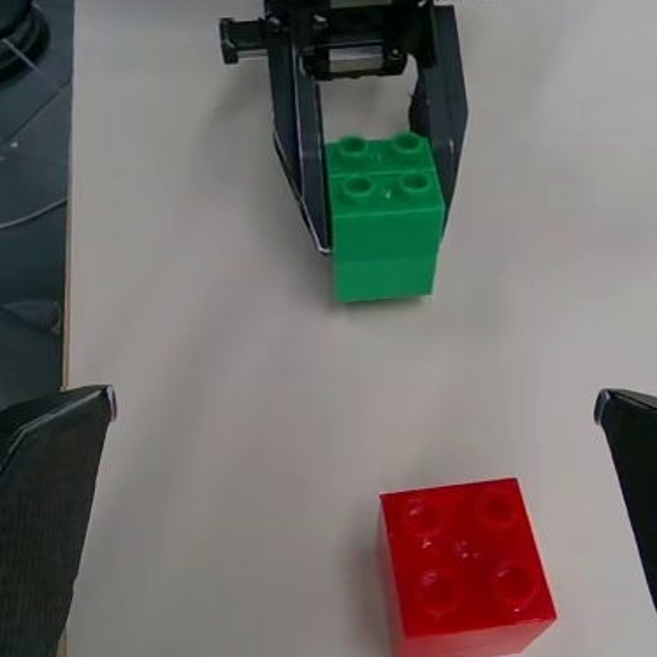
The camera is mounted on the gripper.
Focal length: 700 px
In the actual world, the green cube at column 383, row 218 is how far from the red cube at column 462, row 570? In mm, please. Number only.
93
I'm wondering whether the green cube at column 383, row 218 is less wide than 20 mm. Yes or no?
No
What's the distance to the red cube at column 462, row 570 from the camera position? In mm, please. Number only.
136
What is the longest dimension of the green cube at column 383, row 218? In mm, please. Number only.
46
